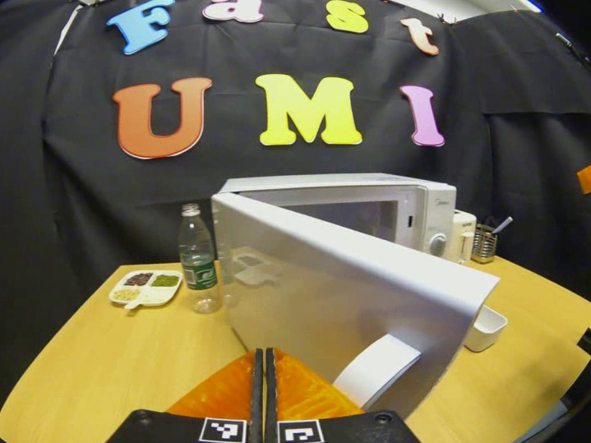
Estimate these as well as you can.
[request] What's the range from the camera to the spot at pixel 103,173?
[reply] 0.592 m
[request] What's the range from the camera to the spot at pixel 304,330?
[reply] 0.173 m
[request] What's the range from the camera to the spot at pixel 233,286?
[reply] 0.299 m
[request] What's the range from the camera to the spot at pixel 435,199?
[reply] 0.379 m
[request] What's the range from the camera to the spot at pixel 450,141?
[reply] 0.880 m
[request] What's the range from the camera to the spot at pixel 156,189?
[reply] 0.659 m
